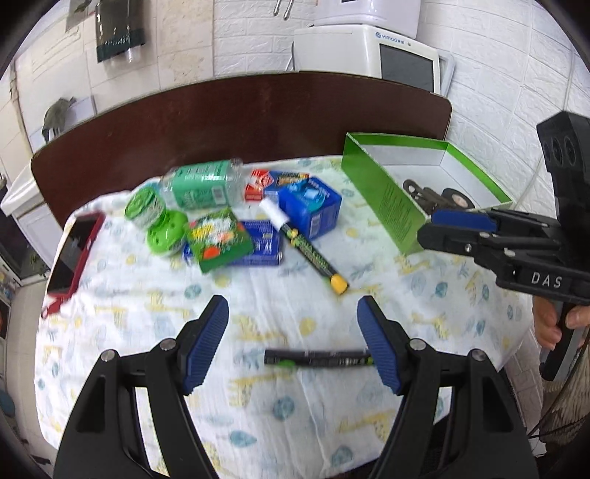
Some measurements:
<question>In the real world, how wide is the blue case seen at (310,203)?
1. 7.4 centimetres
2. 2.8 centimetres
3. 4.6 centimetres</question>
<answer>1. 7.4 centimetres</answer>
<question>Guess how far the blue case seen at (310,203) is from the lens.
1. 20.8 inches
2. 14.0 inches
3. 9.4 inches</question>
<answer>3. 9.4 inches</answer>
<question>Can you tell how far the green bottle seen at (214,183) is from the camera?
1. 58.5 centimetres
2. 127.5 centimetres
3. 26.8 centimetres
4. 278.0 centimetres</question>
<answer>3. 26.8 centimetres</answer>
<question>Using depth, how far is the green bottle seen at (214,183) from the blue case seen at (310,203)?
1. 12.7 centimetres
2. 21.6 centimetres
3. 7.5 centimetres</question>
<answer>1. 12.7 centimetres</answer>
